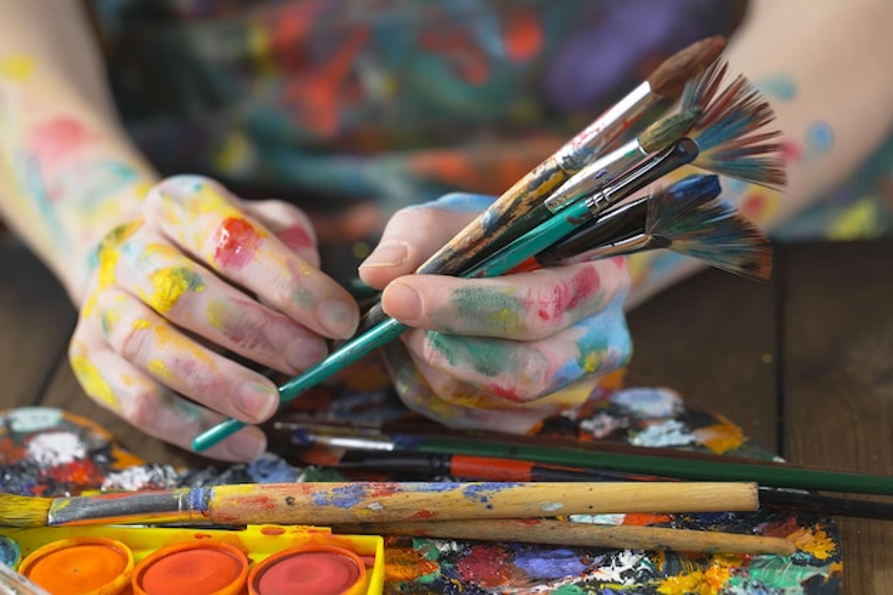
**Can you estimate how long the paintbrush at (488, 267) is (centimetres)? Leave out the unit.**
18.9

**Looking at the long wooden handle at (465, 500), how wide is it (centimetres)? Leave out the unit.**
1.1

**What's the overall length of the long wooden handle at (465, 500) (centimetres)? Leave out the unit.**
17.6

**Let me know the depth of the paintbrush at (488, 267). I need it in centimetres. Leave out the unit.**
55.8

